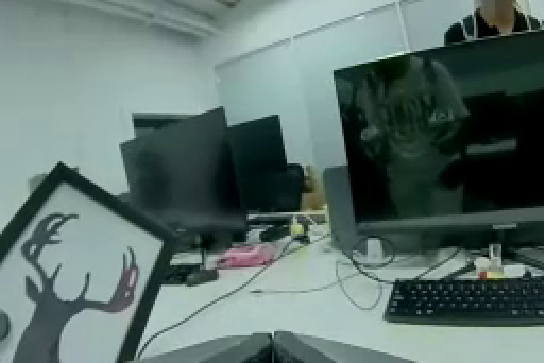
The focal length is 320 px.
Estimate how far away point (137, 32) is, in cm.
346.9
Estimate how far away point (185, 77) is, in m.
4.03
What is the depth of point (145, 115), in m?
3.51
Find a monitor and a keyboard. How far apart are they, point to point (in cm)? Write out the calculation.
Monitor: at (179, 168), depth ≈ 100.9 cm
Keyboard: at (504, 304), depth ≈ 42.0 cm
Offset across the image ≈ 69.8 cm
Depth offset = 100.9 − 42.0 = 58.9 cm
Straight-line distance = √(offset across the image² + depth offset²) = √(69.8² + 58.9²) = 91.3 cm
